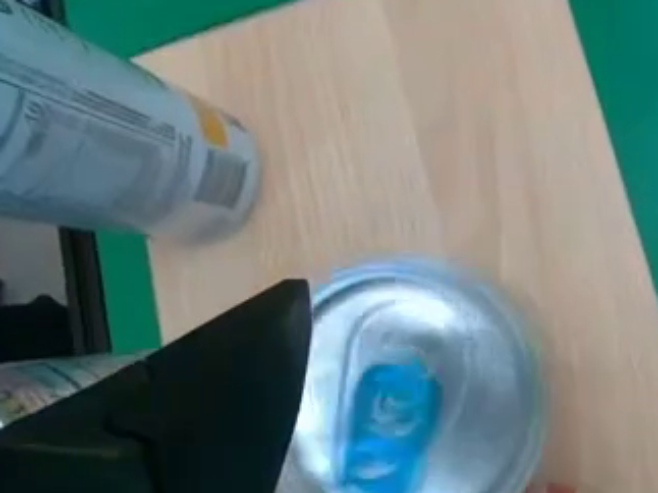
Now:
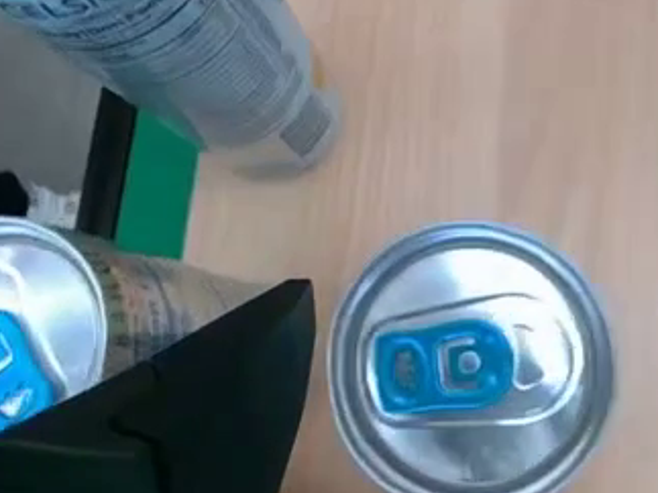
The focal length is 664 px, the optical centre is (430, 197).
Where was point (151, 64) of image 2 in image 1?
[13, 187]
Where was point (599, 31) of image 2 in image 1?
out of view
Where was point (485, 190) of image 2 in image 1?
[416, 179]
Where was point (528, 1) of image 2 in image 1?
out of view
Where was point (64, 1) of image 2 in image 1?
out of view
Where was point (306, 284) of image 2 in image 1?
on the gripper
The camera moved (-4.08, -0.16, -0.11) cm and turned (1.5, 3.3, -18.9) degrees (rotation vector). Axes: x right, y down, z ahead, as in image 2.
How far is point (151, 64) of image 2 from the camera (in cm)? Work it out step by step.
In image 1: (13, 187)
Lens distortion: small
With the camera's turn undone = (13, 187) rotated by (-1.5, -3.3, 18.9) degrees = (-16, 58)
Disparity in x = -16 − 151 = -167 px
Pixels from centre = -16 − 430 = -446 px
Depth = (focal length × move right − pixels from centre × move ahead) / disparity = (664 × (-4.08) − (-446) × (-0.11)) / (-167) = (-2709.12 − 49.06) / (-167) = -2758.18 / (-167) = 16.5 cm
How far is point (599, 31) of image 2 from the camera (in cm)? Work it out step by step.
In image 1: out of view, so can't triangulate
Estimated depth ≈ 28.0 cm
